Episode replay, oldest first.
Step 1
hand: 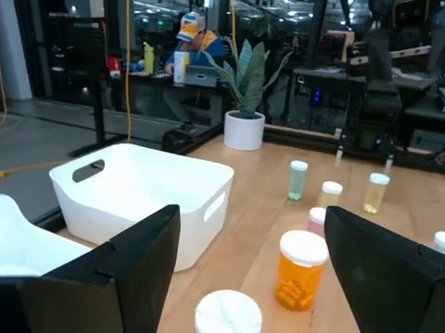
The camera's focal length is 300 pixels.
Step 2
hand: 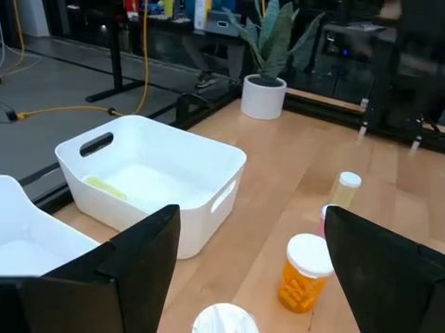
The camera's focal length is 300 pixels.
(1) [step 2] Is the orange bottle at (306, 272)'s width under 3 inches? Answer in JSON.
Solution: {"estimate": true}
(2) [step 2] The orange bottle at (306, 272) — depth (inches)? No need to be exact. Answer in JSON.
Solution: {"estimate_in": 10}
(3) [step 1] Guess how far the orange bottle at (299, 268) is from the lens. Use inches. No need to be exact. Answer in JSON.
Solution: {"estimate_in": 10}
